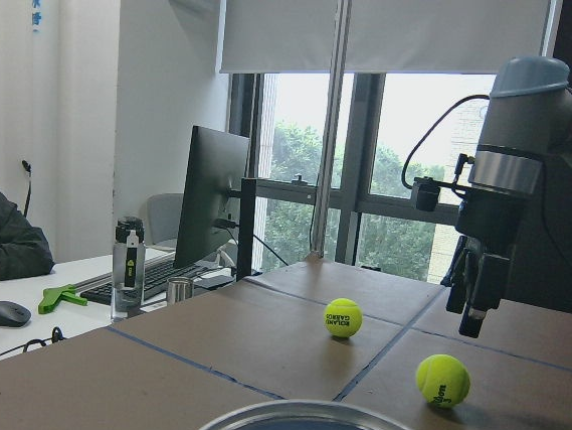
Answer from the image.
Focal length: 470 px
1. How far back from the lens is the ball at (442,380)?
596 mm.
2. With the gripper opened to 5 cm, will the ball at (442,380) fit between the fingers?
No.
